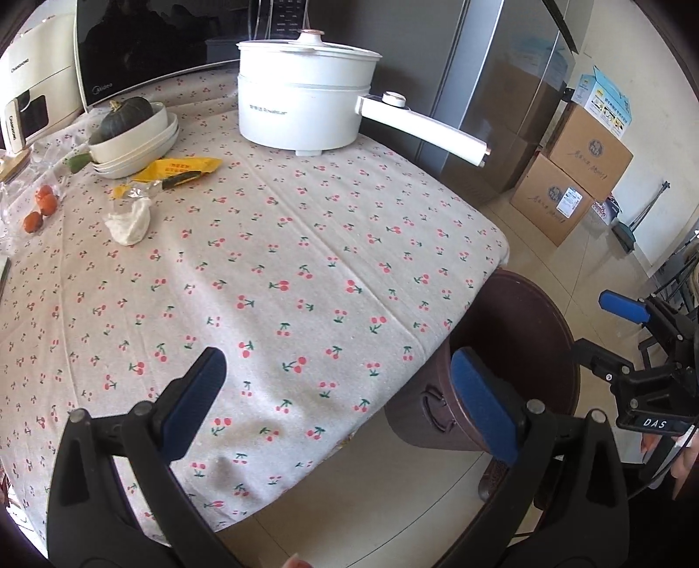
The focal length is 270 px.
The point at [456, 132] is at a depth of 32.0 centimetres.
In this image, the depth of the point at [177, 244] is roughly 24.9 centimetres.
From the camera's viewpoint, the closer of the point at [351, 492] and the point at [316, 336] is the point at [316, 336].
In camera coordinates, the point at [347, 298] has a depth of 23.8 centimetres.
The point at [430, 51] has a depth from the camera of 37.0 centimetres.
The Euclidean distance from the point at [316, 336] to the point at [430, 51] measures 55.2 centimetres.
